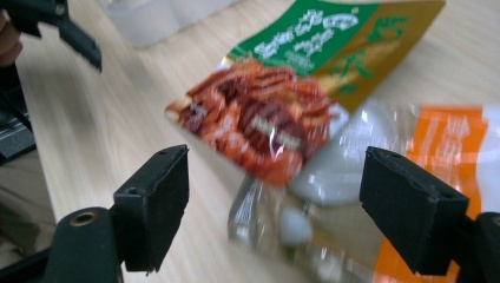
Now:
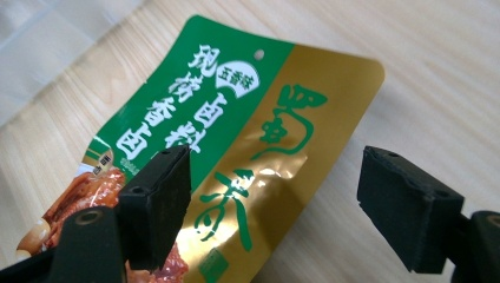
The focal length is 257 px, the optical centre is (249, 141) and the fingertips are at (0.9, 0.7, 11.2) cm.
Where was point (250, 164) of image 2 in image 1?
[362, 49]
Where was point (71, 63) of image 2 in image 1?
[209, 14]
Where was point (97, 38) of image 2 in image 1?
[229, 3]
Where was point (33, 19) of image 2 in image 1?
out of view
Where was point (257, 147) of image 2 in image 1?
[363, 44]
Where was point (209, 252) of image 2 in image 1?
[342, 84]
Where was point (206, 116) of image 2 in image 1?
[320, 39]
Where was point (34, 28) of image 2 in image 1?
out of view
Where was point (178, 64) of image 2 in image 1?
[291, 18]
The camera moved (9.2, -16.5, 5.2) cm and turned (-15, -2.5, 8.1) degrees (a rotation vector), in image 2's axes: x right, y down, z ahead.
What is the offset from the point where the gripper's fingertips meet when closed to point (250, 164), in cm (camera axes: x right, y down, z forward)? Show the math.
Same point in image 1: (362, 49)
Lens distortion: small
Corrected for the turn = (362, 49) rotated by (15, 2.5, -8.1) degrees = (373, -60)
Shift in y = -60 - 164 = -224 px
Pixels from centre = -60 - 141 = -201 px
Depth = (focal length * move down - pixels from centre * move ahead) / shift = (257 * (-16.5) - (-201) * 5.2) / (-224) = (-4240.5 - (-1045.2)) / (-224) = -3195.3 / (-224) = 14.3 cm
Right of the camera = (x - centre x) * depth / focal length = (250 - 249) * 14.3 / 257 = 0.1 cm
Down from the camera = (y - centre y) * depth / focal length = (164 - 141) * 14.3 / 257 = 1.3 cm
Offset = (right, down, depth) - fingertips = (0.1, 1.3, 14.3) - (0.9, 0.7, 11.2) = (-0.8, 0.6, 3.1) cm
Between the fingers? no
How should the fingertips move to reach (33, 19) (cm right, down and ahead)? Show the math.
Same point in image 1: out of view, so can't triangulate
Depth ≈ 17.0 cm
Right of the camera = (x - centre x) * depth / focal length = (33 - 249) * 17.0 / 257 = -14.3 cm
Down from the camera = (y - centre y) * depth / focal length = (19 - 141) * 17.0 / 257 = -8.1 cm
Offset = (right, down, depth) - fingertips = (-14.3, -8.1, 17.0) - (0.9, 0.7, 11.2) = (-15.2, -8.8, 5.8) cm
Between the fingers? no
